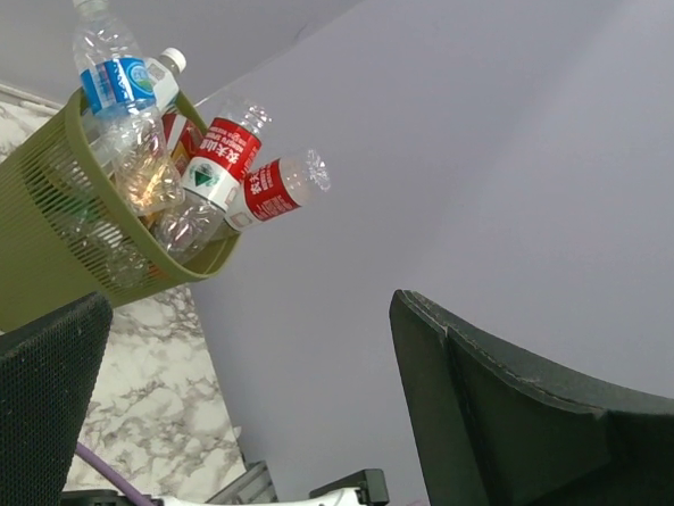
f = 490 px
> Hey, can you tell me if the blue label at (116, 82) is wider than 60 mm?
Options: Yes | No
No
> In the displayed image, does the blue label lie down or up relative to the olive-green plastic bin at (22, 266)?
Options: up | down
up
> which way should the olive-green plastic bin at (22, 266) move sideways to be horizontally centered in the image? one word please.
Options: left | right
right
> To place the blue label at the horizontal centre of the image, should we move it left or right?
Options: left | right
right
